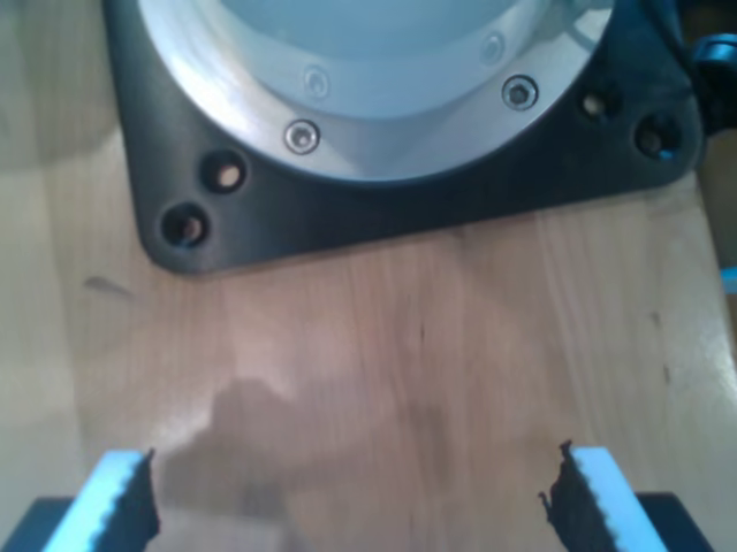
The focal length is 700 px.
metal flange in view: yes
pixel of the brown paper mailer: brown paper mailer not visible
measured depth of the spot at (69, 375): 18.5 cm
